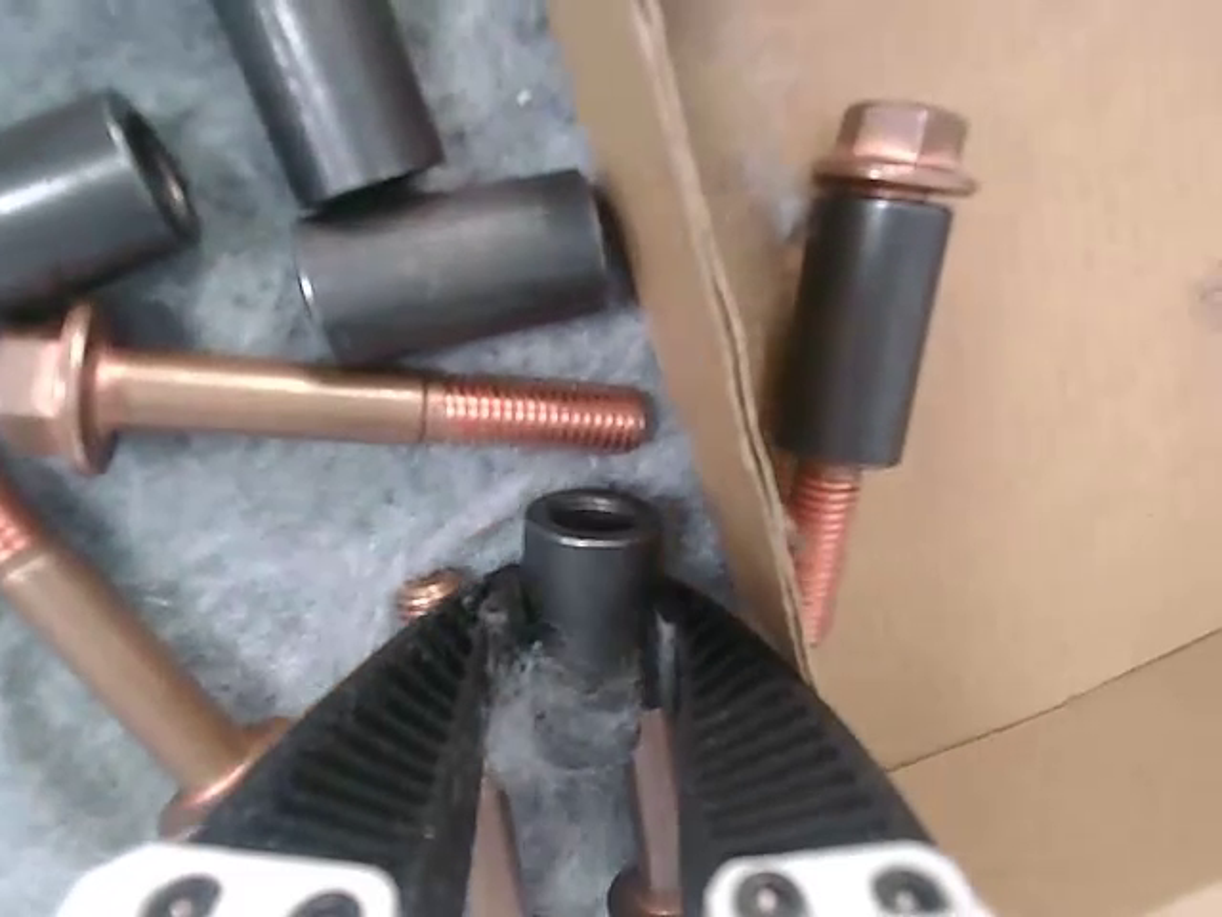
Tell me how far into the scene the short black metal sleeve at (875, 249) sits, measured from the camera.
The depth is 12.1 cm.
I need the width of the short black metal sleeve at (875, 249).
roughly 1.9 cm
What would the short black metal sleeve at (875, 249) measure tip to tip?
3.8 cm or so.
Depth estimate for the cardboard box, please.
Depth: 16.8 cm.
